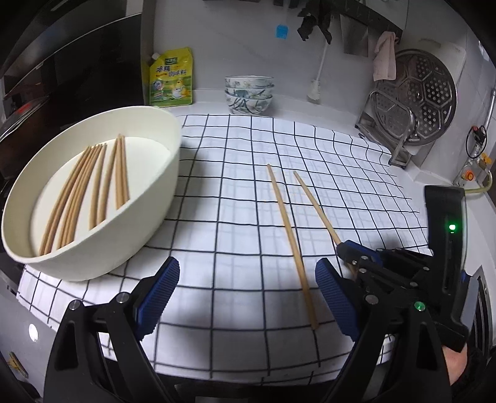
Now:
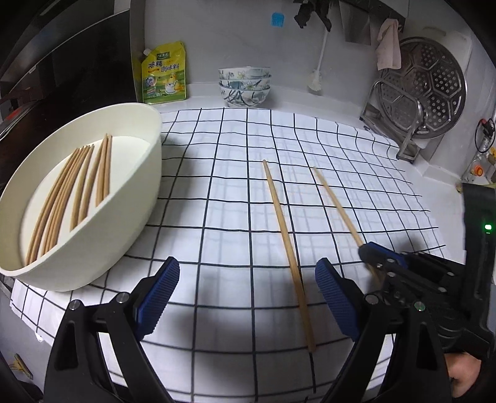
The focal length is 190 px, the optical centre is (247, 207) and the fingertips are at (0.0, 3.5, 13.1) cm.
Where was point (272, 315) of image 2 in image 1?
[279, 297]
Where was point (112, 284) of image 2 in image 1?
[131, 272]
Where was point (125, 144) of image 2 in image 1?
[137, 144]
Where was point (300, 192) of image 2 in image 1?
[300, 193]
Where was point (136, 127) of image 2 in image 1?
[152, 129]
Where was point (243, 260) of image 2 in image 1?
[253, 249]
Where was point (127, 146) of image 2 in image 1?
[140, 146]
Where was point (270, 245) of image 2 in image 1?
[276, 238]
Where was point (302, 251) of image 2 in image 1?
[303, 243]
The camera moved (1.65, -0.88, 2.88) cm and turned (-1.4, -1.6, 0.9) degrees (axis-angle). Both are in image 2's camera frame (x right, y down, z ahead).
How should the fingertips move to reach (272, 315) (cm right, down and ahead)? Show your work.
Match in image 1: (279, 297)
Lens distortion: too large to triangulate
Estimated depth ≈ 14.1 cm
Right of the camera ≈ 2.1 cm
Down from the camera ≈ 9.1 cm
Offset = (right, down, depth) - fingertips = (2.1, 9.1, 14.1) - (0.0, 3.5, 13.1) = (2.1, 5.6, 1.0) cm
Between the fingers? no
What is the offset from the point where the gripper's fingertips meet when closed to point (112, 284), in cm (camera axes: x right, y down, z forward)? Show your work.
Match in image 1: (131, 272)
Lens distortion: too large to triangulate
Estimated depth ≈ 13.7 cm
Right of the camera ≈ -13.1 cm
Down from the camera ≈ 7.4 cm
Offset = (right, down, depth) - fingertips = (-13.1, 7.4, 13.7) - (0.0, 3.5, 13.1) = (-13.1, 3.9, 0.6) cm
Between the fingers? no
